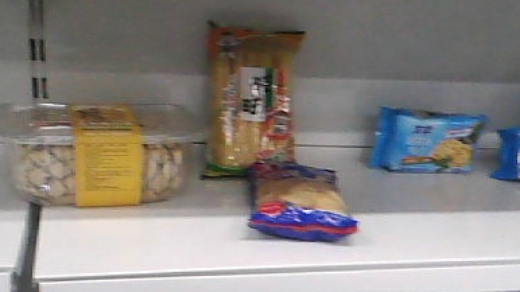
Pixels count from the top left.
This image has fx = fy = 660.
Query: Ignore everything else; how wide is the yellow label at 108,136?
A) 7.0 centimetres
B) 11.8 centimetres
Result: A) 7.0 centimetres
